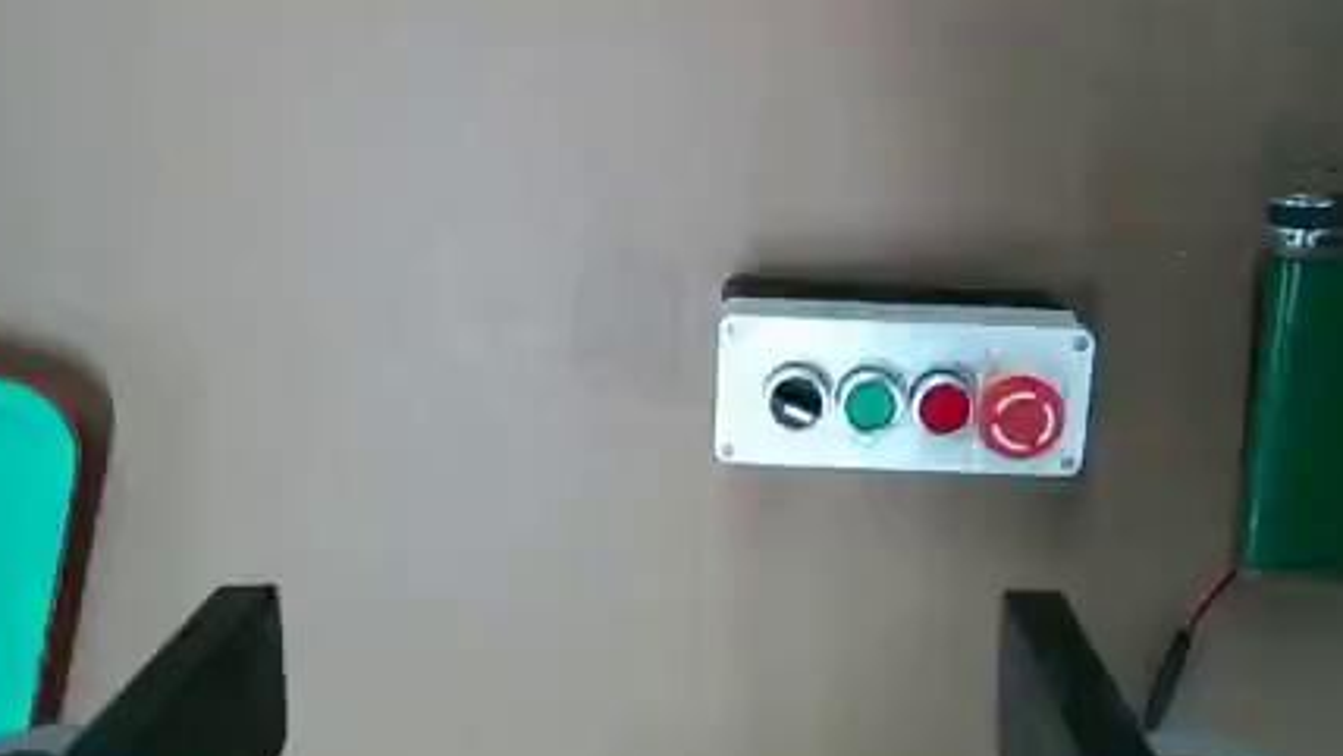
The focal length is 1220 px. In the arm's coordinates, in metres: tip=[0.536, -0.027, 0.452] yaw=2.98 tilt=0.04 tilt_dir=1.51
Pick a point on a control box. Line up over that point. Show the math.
Control box: at (905, 390)
Spot straight below the gripper: (709, 167)
Offset right in the picture ≈ 0.088 m
Offset up in the picture ≈ -0.093 m
Picture right, in the arm's axes = (cos(yaw), sin(yaw)) = (cos(2.98), sin(2.98)) = (-0.987, 0.161)
Picture up, in the arm's axes = (-sin(yaw), cos(yaw)) = (-0.161, -0.987)
Move = offset right · picture right + offset up · picture up = 0.088 · (-0.987, 0.161) + (-0.093) · (-0.161, -0.987) = (-0.072, 0.106) m
New position = tip + move = (0.536, -0.027) + (-0.072, 0.106) = (0.464, 0.079) m
Distance to move = √((-0.072)² + 0.106²) = 0.128 m
Lined up to begin with (within 0.02 m)? 0.128 ≥ 0.02, so no
